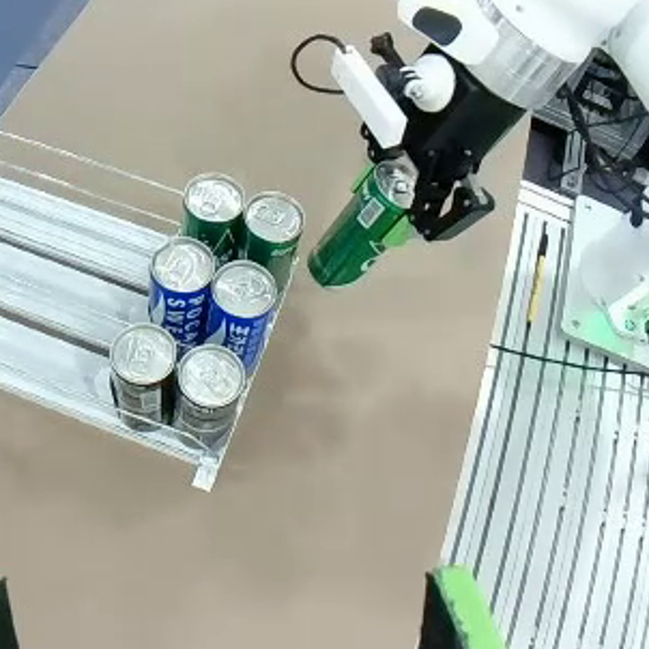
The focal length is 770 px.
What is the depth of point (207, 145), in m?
0.846
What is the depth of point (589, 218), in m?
1.018
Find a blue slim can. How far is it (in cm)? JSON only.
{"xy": [243, 286], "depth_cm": 60.3}
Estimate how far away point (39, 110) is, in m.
0.849
